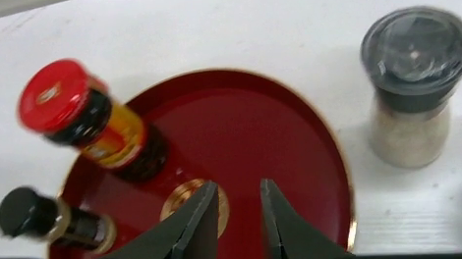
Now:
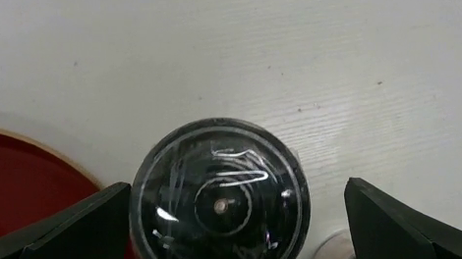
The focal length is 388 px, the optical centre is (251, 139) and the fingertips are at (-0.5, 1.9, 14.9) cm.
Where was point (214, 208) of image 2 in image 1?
[410, 55]
